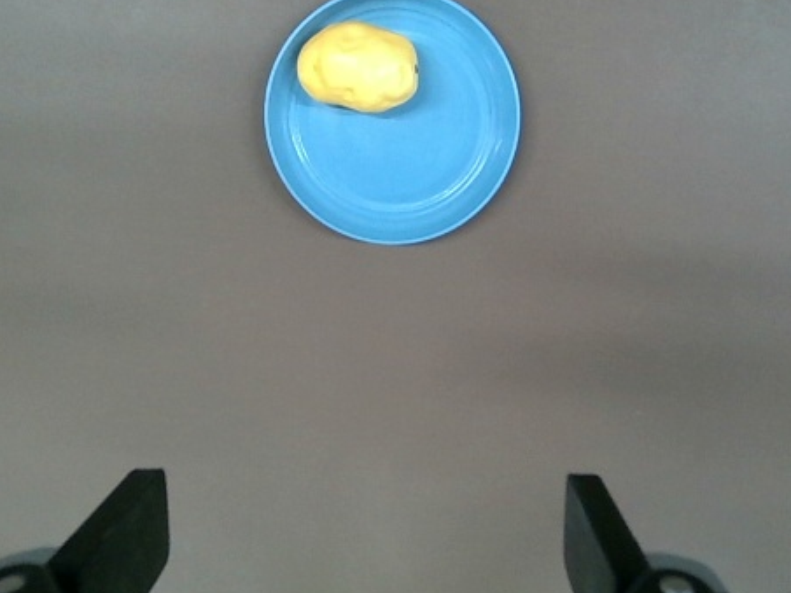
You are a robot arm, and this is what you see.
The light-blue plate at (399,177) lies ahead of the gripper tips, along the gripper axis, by 40 cm.
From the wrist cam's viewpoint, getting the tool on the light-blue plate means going up.
